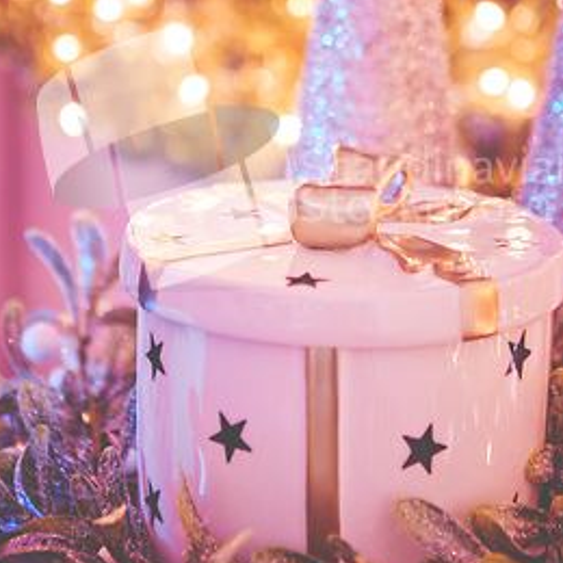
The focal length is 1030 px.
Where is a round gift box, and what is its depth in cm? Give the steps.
Position in the image: (330, 373)
Endpoints: (139, 369), (546, 373)
Span in pixels = sqrt((546 - 139)**2 + (373 - 369)**2) = 407 px
Real span ~ 13.6 cm
Depth = focal length * real span / span in pixels = 1030 * 13.6 / 407 = 34.4 cm
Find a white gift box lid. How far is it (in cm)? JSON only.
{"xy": [328, 278], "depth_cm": 34.3}
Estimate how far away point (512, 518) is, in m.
0.344
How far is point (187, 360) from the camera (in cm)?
35.4
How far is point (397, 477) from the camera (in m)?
0.342
